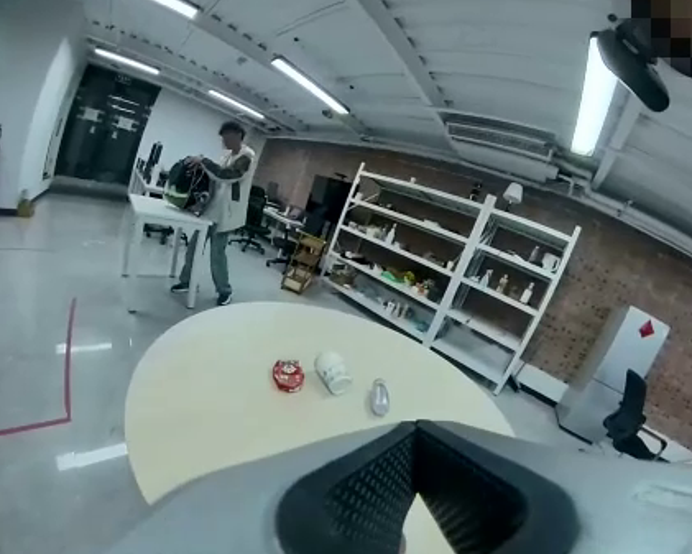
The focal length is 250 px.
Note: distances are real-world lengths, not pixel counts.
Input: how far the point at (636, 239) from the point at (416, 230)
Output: The segment joining the point at (636, 239) and the point at (416, 230) has a length of 3.00 m.
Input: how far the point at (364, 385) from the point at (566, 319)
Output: The segment joining the point at (364, 385) and the point at (566, 319) has a length of 2.98 m.
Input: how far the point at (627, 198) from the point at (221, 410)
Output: The segment joining the point at (627, 198) and the point at (221, 410) has a length of 4.11 m.
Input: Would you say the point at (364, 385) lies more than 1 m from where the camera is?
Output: no
